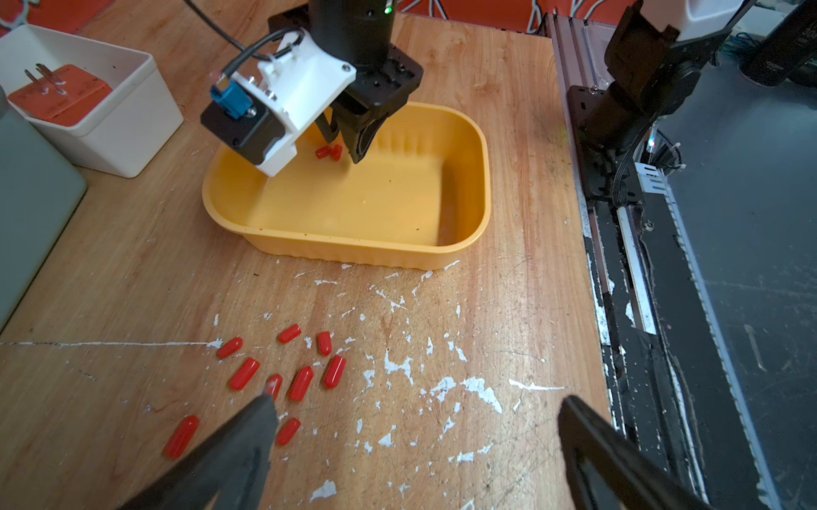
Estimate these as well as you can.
Query: In this wrist-cam shot, is the small white bin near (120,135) on the left or the right side of the fingers?
Result: left
Query: What advance is still needed to bring the fingertips level with the small white bin in mm?
Result: approximately 233 mm
